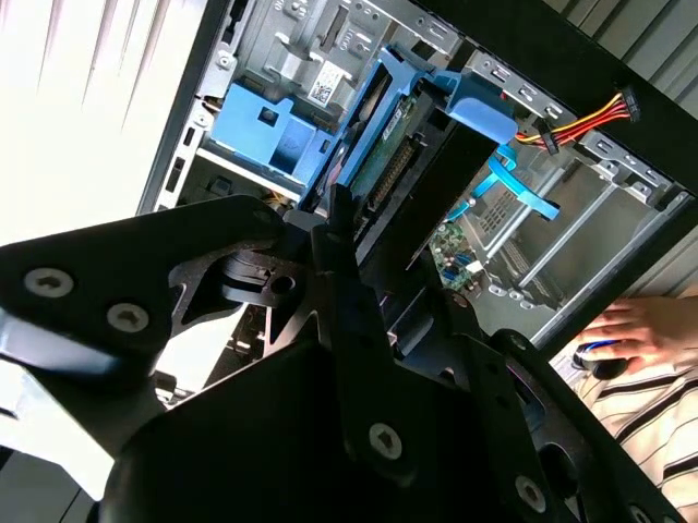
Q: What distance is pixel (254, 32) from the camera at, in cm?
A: The camera is 25 centimetres from pixel (254, 32).
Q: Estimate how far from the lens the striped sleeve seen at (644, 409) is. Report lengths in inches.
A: It's roughly 28 inches from the lens.
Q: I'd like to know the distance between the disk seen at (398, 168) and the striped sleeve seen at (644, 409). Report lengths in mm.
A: About 811 millimetres, straight-line.
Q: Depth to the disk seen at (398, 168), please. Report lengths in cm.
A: Depth: 13 centimetres.
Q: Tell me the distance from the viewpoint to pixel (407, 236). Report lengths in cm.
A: 13 centimetres or so.
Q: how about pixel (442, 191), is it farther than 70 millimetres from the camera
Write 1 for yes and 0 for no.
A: 1
